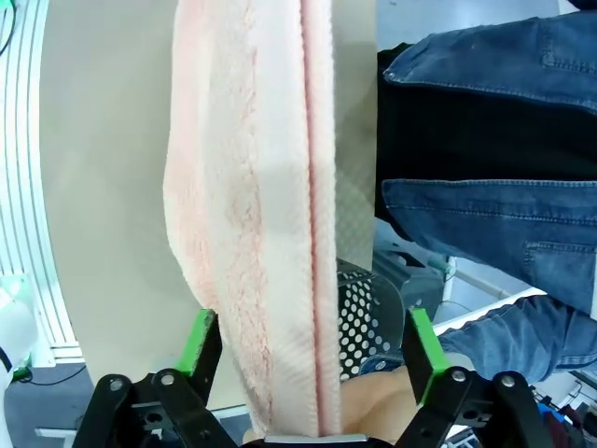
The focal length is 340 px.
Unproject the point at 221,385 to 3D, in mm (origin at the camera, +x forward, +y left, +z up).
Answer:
(630, 161, -319)

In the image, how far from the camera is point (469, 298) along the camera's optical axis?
6.428ft

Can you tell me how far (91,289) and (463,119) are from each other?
65.5cm

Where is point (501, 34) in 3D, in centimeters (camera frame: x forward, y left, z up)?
(35.6, -28.3, 27.5)

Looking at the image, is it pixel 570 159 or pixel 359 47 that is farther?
pixel 359 47

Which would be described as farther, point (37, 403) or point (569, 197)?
point (37, 403)

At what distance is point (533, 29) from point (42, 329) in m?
1.057

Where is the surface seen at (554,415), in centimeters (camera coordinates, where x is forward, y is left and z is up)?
(163.3, -182.0, -132.9)

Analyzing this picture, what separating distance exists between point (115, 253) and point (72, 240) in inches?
3.13

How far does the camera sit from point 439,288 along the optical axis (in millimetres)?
1441

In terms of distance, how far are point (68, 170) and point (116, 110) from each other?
12.2cm

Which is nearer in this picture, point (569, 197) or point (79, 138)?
point (569, 197)

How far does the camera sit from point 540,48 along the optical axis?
301 mm

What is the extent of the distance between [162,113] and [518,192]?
529 mm

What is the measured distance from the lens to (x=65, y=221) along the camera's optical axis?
0.456 m

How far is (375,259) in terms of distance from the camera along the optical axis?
1553 millimetres

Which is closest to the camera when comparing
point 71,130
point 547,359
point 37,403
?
point 547,359

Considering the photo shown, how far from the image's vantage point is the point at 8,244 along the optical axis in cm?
53.0

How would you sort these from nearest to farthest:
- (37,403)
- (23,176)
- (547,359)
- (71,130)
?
(547,359) < (71,130) < (23,176) < (37,403)

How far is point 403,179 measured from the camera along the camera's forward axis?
0.578 m

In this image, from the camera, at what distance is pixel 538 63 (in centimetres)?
30.9

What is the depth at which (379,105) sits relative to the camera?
0.606 metres

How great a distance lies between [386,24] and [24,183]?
1.676 metres
